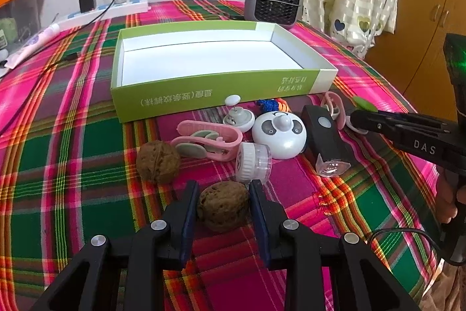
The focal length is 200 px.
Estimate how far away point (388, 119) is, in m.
0.14
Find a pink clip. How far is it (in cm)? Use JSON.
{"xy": [330, 98], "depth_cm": 19.7}
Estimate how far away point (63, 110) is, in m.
0.16
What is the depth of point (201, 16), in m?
0.37
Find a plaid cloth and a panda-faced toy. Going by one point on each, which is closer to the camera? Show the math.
Plaid cloth: pixel (59, 181), depth ~ 11.2 cm
Panda-faced toy: pixel (281, 131), depth ~ 14.8 cm
Comparison: 11.2 < 14.8
Answer: plaid cloth
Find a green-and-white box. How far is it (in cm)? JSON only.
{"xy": [176, 67], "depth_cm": 22.0}
